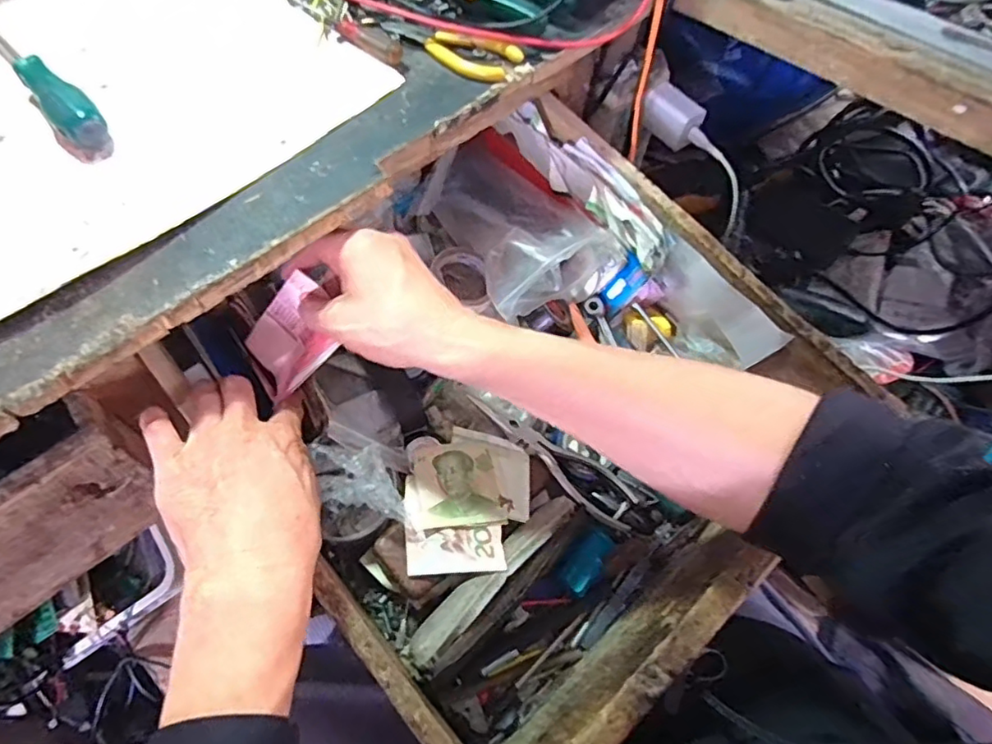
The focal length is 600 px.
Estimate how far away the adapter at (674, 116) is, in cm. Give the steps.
Edges: (648, 92), (698, 132)
Real size ≈ 6.2 cm
Size in pixels = √((698 − 648)² + (132 − 92)²) = 64 px
Depth = focal length × real size ÷ size in pixels = 600 × 6.2 ÷ 64 = 58.1 cm
